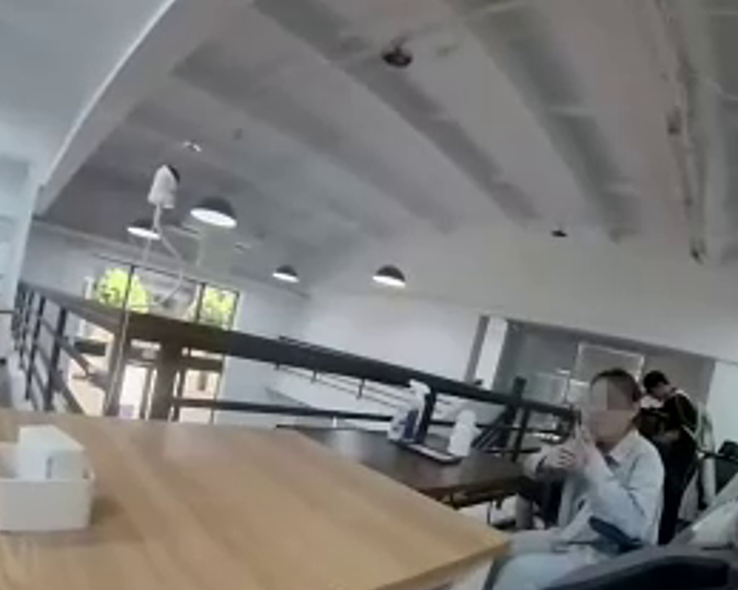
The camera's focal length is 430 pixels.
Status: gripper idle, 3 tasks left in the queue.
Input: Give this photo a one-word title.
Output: Mezzanine
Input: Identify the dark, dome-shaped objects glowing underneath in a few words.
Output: Hanging pendant lamps
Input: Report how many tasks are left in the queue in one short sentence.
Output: There are 3 tasks left in the queue.
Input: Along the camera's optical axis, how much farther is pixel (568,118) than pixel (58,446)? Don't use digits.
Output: Three hundred eleven centimetres.
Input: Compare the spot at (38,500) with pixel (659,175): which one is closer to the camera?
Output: The spot at (38,500).
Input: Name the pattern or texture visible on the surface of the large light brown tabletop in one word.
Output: Woodgrain
